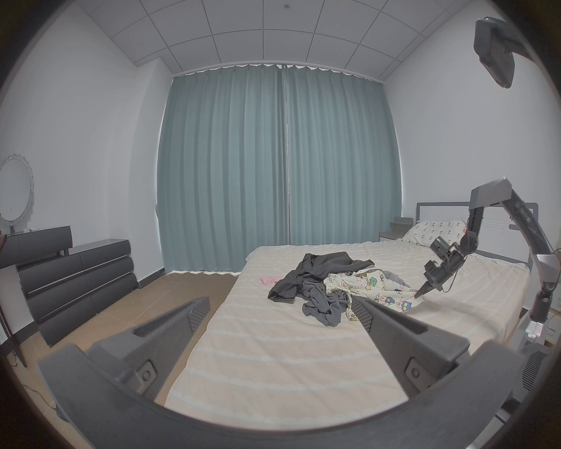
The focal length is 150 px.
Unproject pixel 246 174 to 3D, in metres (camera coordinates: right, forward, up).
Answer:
(-0.386, 1.686, 0.580)

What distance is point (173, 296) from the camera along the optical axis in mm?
1227

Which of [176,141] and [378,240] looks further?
[378,240]

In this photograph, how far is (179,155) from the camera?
5.212 feet

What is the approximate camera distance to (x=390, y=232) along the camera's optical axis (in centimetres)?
186.2

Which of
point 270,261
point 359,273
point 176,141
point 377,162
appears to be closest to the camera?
point 359,273

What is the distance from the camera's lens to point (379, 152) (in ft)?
5.69

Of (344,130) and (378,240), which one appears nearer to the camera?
(344,130)

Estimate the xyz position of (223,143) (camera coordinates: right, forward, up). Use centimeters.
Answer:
(-67.5, 162.9, 96.8)

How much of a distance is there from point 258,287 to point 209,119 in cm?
201.4

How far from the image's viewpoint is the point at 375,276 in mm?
553

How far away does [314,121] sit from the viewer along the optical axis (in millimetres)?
1654

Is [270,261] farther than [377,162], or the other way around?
[377,162]

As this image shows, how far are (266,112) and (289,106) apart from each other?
29.9cm

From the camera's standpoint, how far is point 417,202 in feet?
4.97

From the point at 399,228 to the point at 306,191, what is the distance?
1.40 meters

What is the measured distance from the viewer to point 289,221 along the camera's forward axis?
1.76m

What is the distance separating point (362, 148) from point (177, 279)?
2.92 metres

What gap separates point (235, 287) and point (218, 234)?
1.19 m

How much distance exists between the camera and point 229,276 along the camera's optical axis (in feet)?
5.79

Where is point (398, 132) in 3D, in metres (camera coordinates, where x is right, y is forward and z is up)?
(1.741, 1.628, 1.343)

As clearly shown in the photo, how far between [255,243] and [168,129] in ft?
6.34

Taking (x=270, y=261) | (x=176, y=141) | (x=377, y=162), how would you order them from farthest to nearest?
1. (x=377, y=162)
2. (x=176, y=141)
3. (x=270, y=261)
